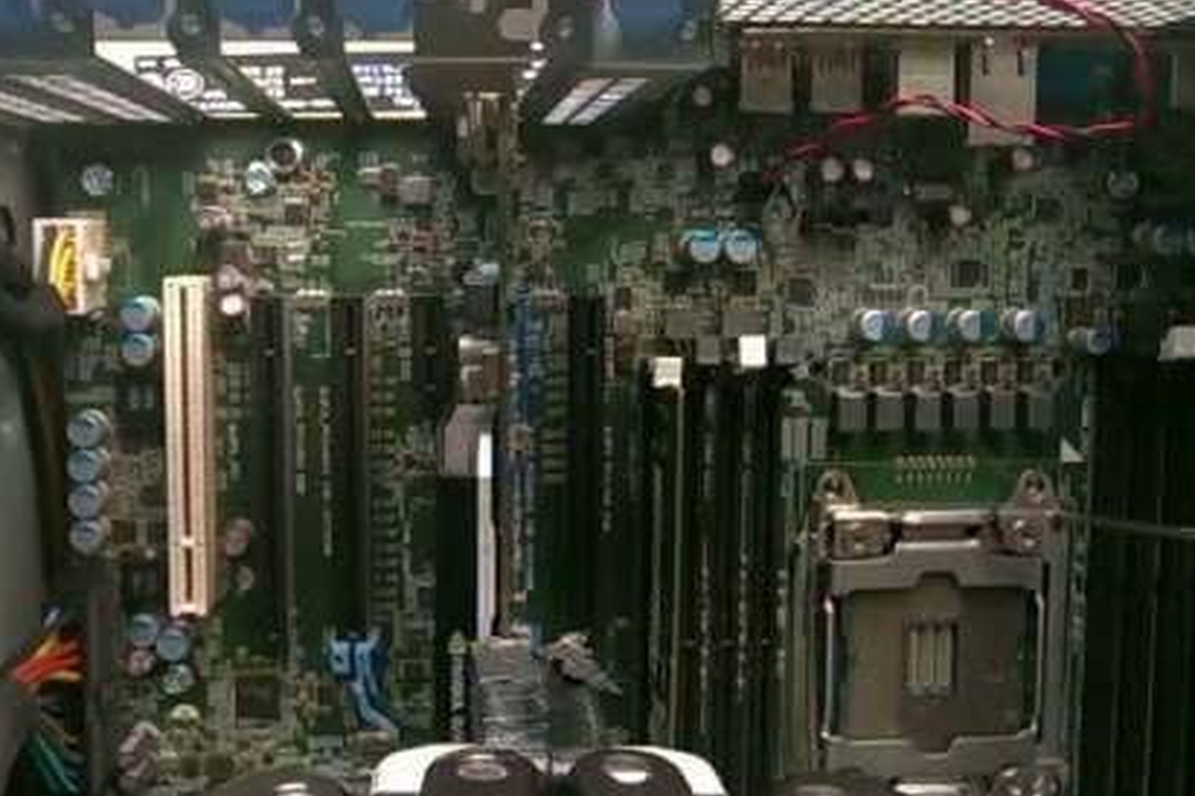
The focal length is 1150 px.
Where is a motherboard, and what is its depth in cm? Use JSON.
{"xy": [673, 411], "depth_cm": 27.7}
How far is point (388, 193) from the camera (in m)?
0.296
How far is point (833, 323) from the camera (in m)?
0.304
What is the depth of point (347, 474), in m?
0.301
